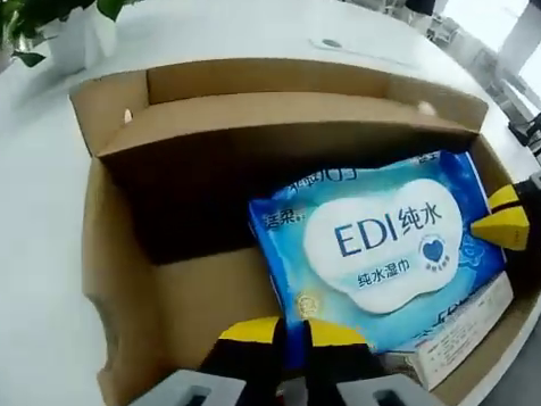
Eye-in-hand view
The distance between the lens and pixel (457, 156) is 13 cm.
From the white flat carton at (464, 329) to the open brown cardboard box at (124, 254) it is 19 cm.
In this image, the depth of pixel (163, 44) is roughly 32 cm.
The camera sees the white flat carton at (464, 329) at a depth of 9 cm.
The depth of the open brown cardboard box at (124, 254) is 10 cm.
In camera coordinates, pixel (346, 216) has a depth of 13 cm.
The camera sees pixel (139, 379) at a depth of 7 cm.
